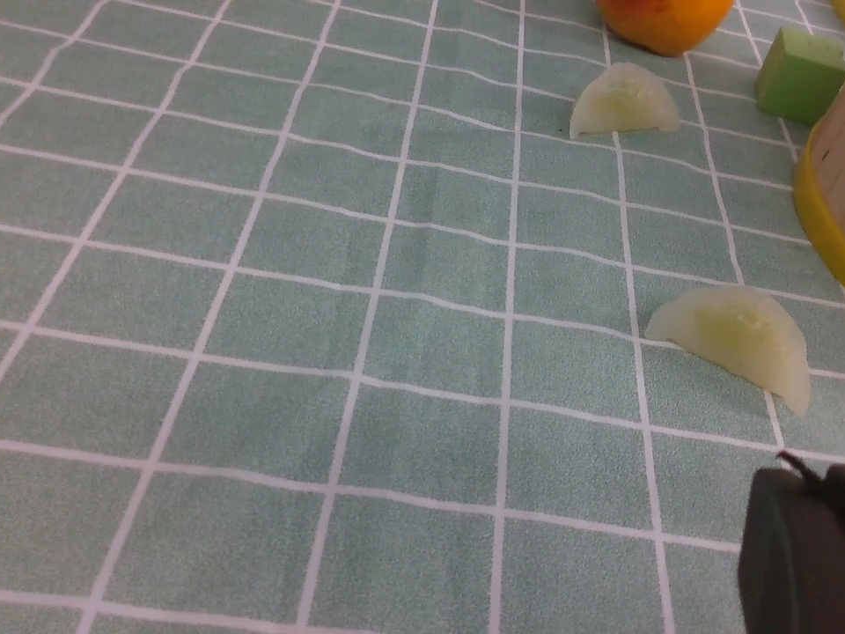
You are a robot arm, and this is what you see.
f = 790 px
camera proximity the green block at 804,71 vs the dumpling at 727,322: the dumpling
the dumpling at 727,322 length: 55 millimeters
